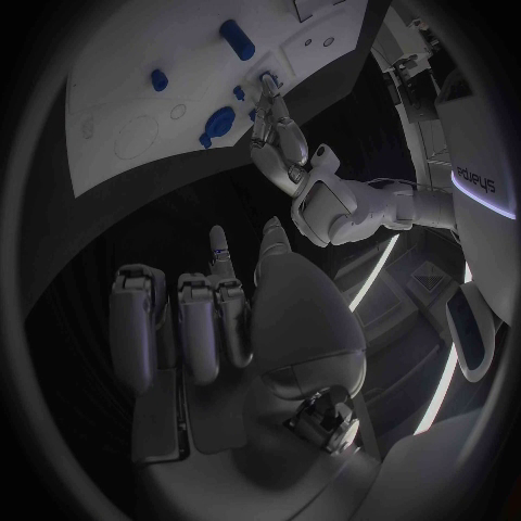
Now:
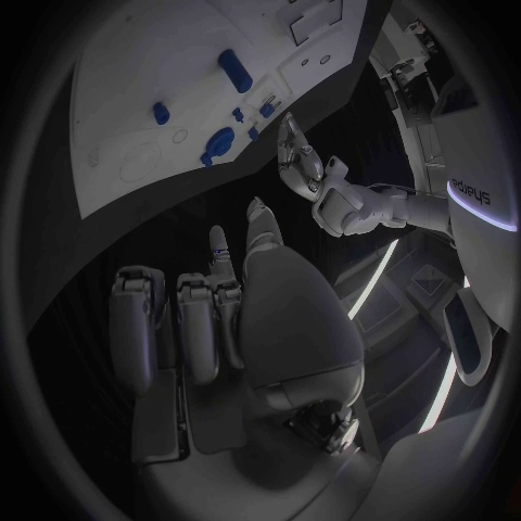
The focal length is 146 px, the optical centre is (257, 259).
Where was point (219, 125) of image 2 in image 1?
[219, 103]
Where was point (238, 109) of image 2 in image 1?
[239, 87]
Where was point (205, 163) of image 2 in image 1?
[204, 144]
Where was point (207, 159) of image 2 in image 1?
[206, 139]
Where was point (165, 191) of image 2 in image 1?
[162, 173]
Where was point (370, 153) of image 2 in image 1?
[372, 146]
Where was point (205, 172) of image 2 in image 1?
[204, 155]
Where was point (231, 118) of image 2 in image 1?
[232, 96]
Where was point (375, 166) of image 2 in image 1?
[376, 159]
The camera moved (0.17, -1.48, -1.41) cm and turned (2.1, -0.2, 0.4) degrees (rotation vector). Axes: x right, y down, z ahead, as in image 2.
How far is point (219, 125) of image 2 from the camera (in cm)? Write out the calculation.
Match in image 1: (219, 103)
Lens distortion: too large to triangulate
Estimated depth ≈ 20.3 cm
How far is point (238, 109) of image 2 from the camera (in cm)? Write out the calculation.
Match in image 1: (239, 87)
Lens distortion: too large to triangulate
Estimated depth ≈ 19.0 cm
